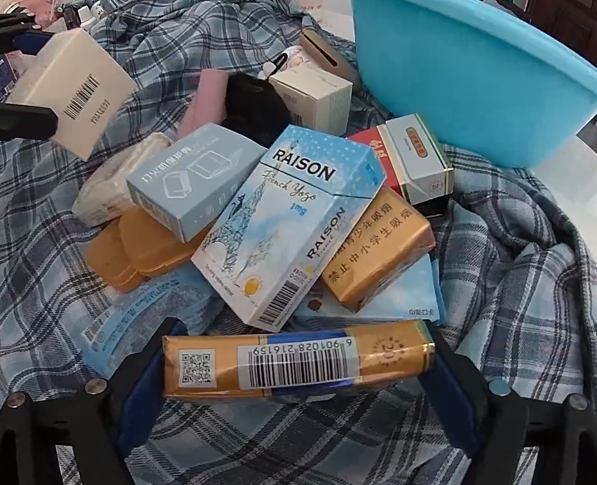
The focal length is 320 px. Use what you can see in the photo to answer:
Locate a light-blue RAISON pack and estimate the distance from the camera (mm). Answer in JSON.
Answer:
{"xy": [297, 220], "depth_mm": 125}

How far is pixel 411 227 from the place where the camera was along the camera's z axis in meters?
0.12

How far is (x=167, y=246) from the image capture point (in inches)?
5.73

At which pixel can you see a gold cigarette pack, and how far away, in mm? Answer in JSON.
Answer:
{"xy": [297, 367], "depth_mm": 86}

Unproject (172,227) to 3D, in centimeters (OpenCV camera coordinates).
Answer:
(-5.9, -0.7, 13.9)

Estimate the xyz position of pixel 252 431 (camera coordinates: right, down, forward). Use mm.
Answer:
(-22, 92, 133)

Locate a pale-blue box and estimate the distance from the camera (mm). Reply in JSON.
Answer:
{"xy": [194, 174], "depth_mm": 145}

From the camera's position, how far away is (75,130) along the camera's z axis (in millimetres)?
134

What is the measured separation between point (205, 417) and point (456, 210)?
0.19m

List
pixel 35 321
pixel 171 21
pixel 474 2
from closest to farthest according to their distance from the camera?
pixel 474 2, pixel 35 321, pixel 171 21

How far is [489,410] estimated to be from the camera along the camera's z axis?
6.3 cm

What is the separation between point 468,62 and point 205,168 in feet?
0.55

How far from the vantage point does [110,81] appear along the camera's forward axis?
0.460 ft

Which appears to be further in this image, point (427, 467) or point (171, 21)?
point (171, 21)

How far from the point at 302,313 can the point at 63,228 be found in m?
0.18

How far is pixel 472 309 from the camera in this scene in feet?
0.49

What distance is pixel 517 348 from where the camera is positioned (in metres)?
0.13

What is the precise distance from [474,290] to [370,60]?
19.4 cm

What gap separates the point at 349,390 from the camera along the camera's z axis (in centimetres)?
9.1

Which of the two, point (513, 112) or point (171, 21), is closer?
point (513, 112)
